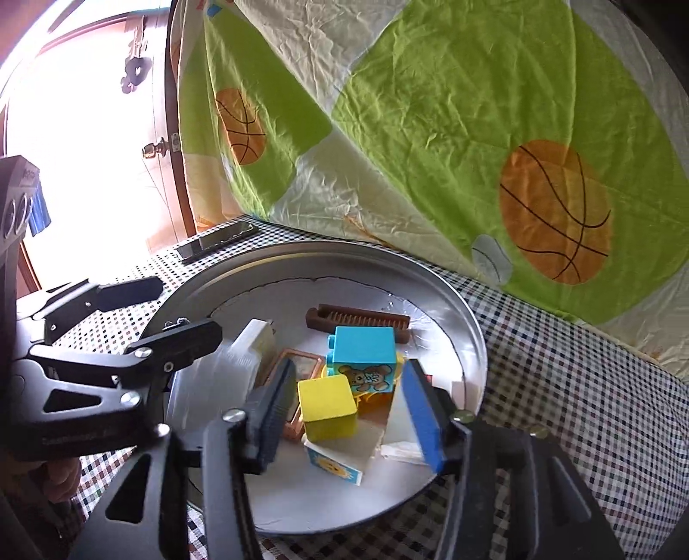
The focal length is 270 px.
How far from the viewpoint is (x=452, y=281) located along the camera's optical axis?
33.2 cm

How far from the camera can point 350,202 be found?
384mm

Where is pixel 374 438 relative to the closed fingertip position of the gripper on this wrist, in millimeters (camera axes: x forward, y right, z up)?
(11, 15, -48)

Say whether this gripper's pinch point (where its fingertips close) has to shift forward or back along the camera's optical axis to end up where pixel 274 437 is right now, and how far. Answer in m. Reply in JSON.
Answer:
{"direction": "back", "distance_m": 0.047}

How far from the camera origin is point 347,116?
296 mm

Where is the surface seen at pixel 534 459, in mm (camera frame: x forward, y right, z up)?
(51, 54, -47)

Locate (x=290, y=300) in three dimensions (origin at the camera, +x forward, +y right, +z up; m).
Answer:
(0.290, -0.064, -0.005)

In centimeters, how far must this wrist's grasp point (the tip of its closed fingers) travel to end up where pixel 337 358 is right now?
2.5

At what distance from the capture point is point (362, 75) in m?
0.241

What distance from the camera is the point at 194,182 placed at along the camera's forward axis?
0.524 metres

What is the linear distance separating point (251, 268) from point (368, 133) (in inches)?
8.81

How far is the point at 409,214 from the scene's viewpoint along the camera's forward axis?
347mm

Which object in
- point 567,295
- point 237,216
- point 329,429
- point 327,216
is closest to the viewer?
point 329,429

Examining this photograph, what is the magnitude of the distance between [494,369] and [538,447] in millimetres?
188

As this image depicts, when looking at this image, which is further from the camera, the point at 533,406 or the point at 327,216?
the point at 327,216

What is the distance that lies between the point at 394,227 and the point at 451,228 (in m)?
0.088

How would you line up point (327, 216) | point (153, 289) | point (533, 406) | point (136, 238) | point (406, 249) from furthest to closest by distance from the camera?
point (136, 238) → point (327, 216) → point (406, 249) → point (533, 406) → point (153, 289)

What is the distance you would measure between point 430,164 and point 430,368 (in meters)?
0.229

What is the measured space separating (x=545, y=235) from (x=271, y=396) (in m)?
0.307

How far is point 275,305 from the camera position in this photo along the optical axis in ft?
0.929

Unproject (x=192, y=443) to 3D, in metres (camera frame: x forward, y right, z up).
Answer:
(0.064, -0.049, -0.047)

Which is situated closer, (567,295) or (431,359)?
(431,359)

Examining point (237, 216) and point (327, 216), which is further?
point (237, 216)

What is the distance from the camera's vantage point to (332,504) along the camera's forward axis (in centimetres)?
13.0

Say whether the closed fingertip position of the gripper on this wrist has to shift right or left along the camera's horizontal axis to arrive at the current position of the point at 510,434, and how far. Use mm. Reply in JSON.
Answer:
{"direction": "right", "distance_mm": 53}

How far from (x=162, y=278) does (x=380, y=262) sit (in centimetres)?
34.3

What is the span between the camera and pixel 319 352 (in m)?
0.239
